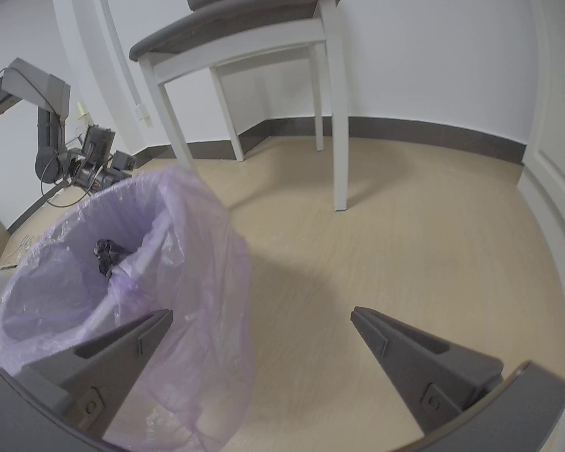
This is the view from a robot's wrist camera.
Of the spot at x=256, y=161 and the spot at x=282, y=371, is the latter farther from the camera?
nope
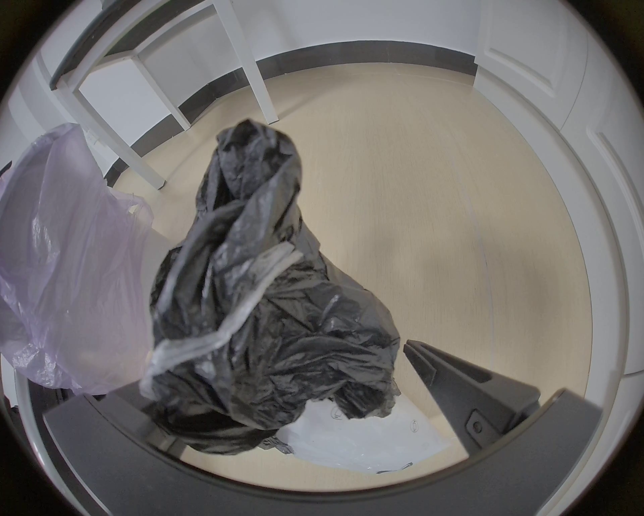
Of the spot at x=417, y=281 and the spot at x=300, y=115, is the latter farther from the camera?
yep
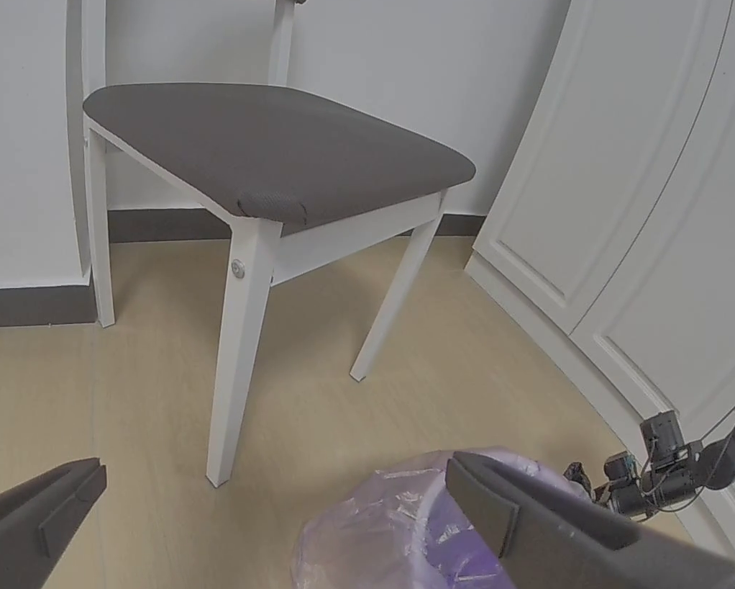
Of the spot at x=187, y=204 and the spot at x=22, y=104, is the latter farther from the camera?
nope
